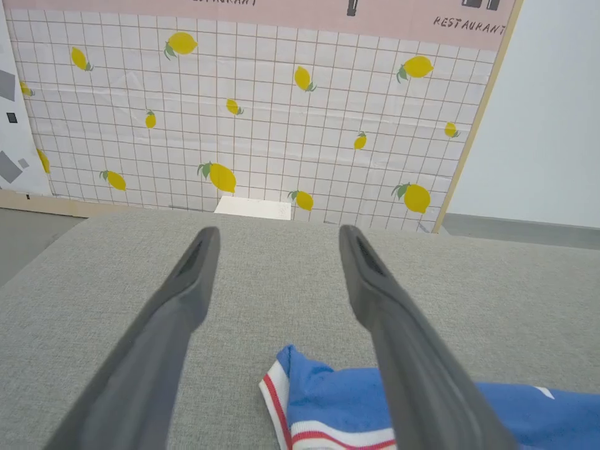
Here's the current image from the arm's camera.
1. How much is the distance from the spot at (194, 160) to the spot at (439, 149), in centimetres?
64.5 cm
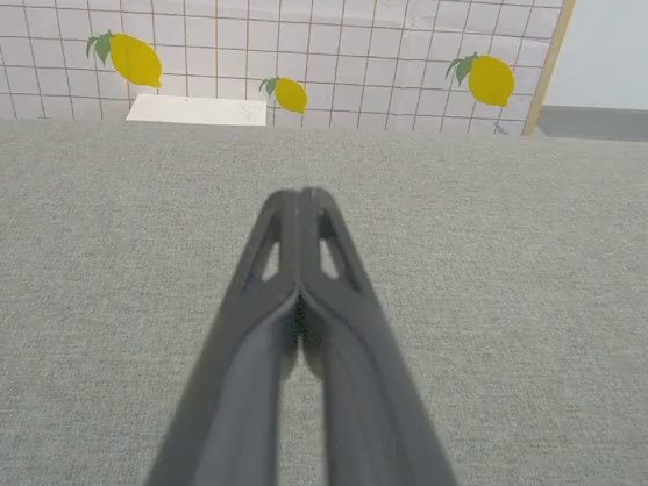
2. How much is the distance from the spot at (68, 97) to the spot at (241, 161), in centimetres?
61.4 cm
